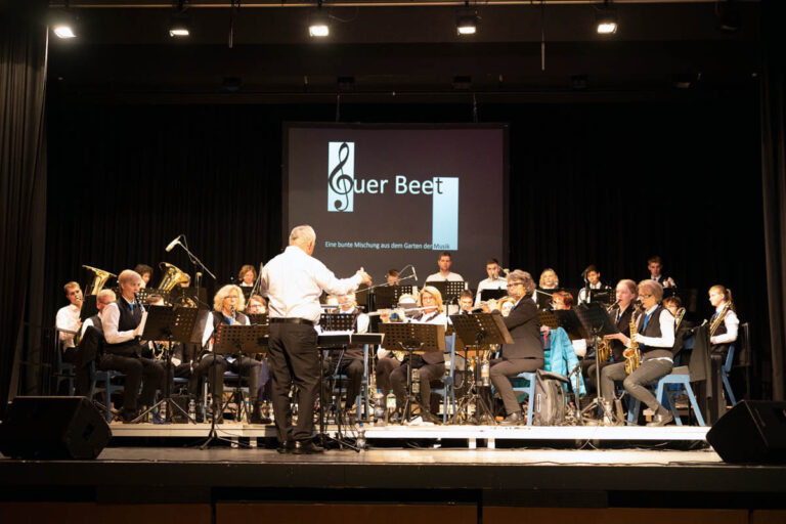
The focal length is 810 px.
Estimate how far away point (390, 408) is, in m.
8.250
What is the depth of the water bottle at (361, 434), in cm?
566.0
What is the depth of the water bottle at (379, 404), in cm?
693.4
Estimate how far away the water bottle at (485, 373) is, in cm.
789.5
